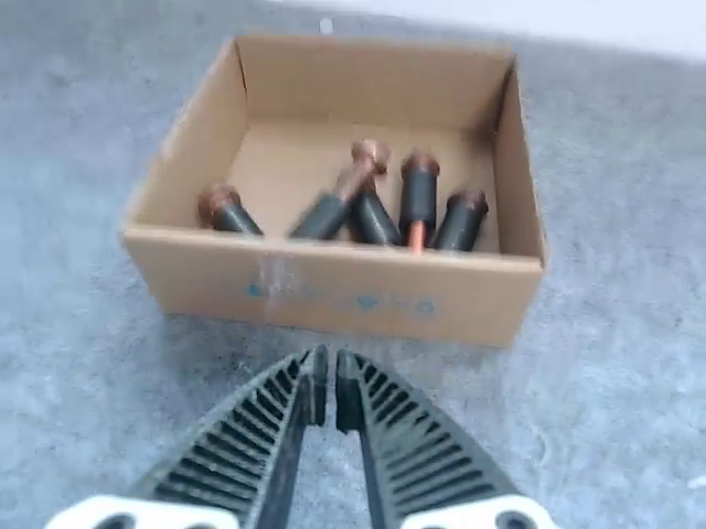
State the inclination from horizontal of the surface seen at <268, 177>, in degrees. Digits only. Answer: 0
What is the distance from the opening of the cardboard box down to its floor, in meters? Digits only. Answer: 0.050
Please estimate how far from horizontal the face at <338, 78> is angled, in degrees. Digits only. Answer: 89
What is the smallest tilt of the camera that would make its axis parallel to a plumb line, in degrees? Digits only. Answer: 40
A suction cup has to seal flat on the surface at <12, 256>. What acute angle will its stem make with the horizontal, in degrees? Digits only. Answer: 90
